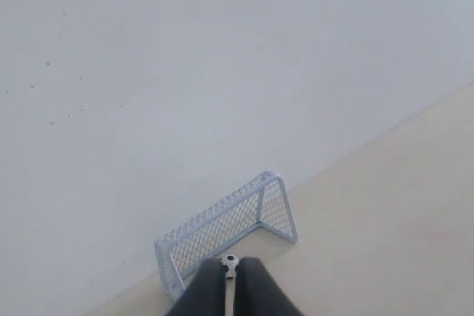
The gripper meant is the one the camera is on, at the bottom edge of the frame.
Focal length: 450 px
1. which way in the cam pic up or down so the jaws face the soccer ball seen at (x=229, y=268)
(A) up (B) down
(A) up
